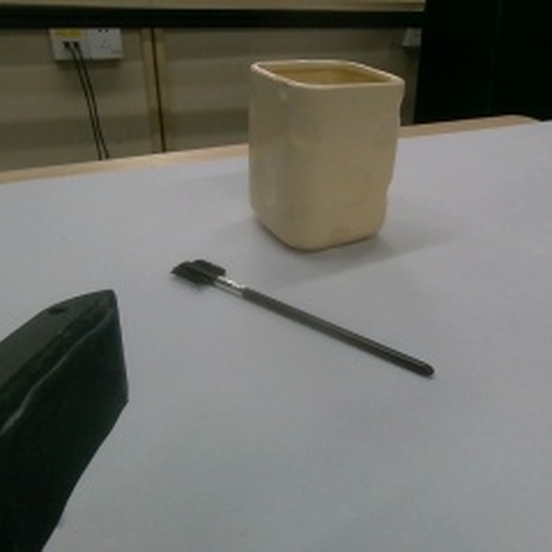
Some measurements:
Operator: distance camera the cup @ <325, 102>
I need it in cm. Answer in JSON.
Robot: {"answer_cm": 27.9}
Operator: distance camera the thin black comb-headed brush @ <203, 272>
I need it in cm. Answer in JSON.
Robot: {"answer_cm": 30.4}
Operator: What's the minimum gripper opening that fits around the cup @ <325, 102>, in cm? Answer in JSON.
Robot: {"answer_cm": 9.6}
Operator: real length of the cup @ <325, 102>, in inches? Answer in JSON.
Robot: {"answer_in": 5.3}
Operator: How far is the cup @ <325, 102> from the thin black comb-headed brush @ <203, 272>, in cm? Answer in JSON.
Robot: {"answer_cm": 12.3}
